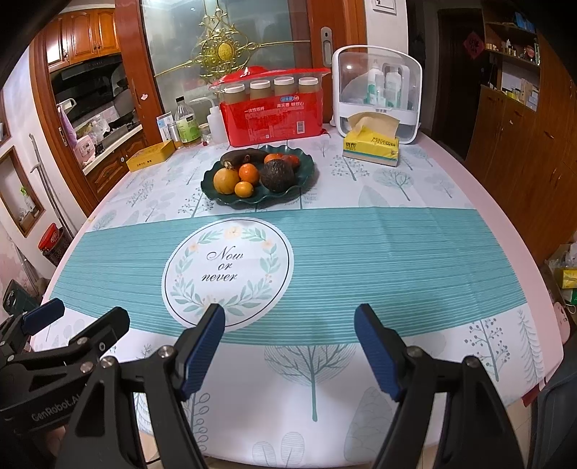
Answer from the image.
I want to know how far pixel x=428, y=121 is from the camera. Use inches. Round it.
91 in

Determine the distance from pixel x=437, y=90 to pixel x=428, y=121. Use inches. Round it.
21 in

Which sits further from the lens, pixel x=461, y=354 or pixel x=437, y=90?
Pixel x=437, y=90

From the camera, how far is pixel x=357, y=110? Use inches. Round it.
19 in

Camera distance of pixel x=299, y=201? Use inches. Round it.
15 in

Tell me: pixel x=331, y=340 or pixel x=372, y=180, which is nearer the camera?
Pixel x=331, y=340

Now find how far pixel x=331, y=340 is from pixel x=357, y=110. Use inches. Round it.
22 in

